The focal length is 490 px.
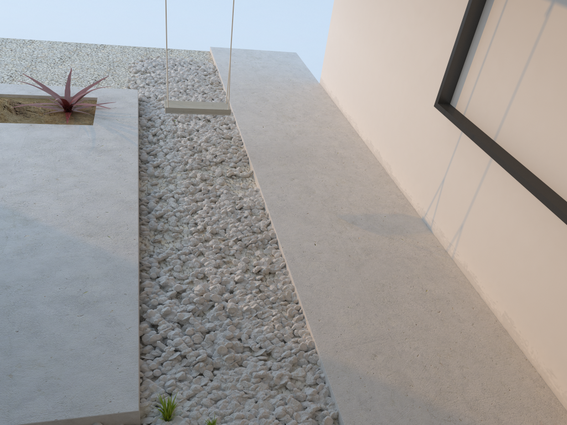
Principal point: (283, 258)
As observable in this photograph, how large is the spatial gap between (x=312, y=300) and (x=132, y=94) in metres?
2.80

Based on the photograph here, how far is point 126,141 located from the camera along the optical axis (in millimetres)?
3631

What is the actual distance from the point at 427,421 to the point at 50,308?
178 centimetres

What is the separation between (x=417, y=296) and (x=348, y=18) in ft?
9.86

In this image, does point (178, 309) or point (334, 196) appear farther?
point (334, 196)

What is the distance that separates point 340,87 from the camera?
479cm

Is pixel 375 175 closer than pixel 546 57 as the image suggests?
No

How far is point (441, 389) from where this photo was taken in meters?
2.28

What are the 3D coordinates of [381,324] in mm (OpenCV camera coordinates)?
(515, 345, 2561)

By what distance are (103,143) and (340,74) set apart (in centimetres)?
241

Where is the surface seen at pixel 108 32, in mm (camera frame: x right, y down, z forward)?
(-2875, -3705, 8018)

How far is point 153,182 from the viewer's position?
340cm

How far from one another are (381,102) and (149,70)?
2532 millimetres

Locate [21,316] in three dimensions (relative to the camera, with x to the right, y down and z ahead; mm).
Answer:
(-1189, 261, 2217)

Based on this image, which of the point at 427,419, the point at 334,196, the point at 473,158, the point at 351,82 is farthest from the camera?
the point at 351,82

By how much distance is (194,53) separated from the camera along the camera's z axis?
5.75 m

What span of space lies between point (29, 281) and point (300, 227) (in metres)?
1.58

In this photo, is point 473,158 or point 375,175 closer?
point 473,158

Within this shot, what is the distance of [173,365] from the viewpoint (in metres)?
2.23

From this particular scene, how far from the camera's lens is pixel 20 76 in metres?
4.60

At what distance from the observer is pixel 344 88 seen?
468 cm

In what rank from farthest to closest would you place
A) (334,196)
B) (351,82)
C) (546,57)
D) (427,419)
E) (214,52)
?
(214,52) → (351,82) → (334,196) → (546,57) → (427,419)

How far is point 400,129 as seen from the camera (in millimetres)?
3672
